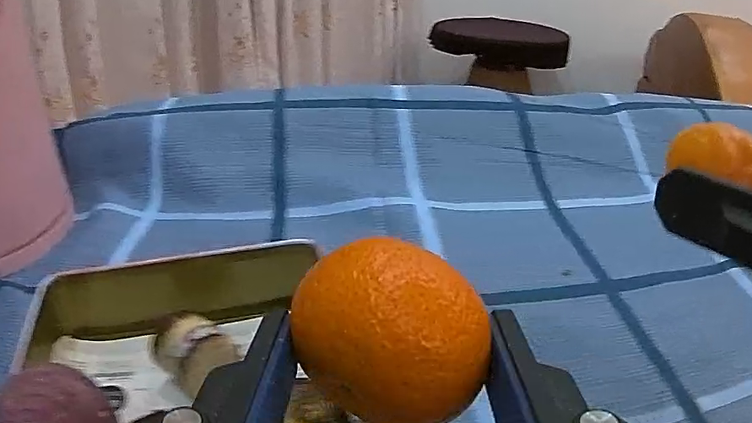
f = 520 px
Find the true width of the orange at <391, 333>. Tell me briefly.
To fit around the orange at <391, 333>, the fingers should spread 0.044 meters.
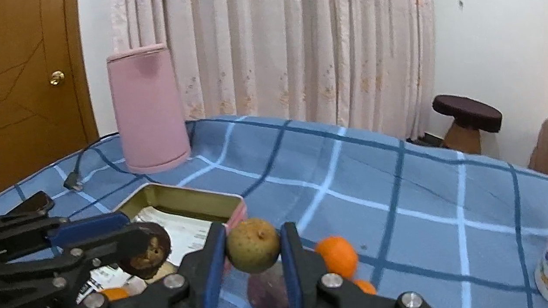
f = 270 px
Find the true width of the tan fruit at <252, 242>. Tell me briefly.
To fit around the tan fruit at <252, 242>, the fingers should spread 0.024 meters.
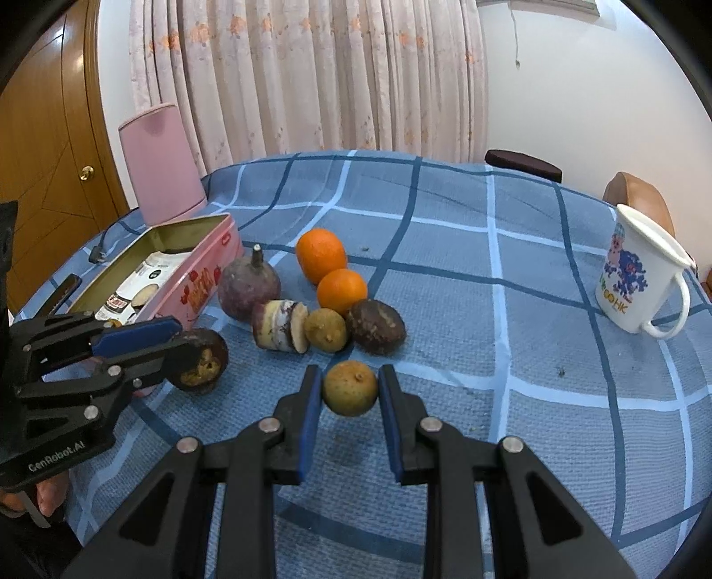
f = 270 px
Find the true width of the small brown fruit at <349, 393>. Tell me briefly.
To fit around the small brown fruit at <349, 393>, the fingers should spread 0.024 meters.
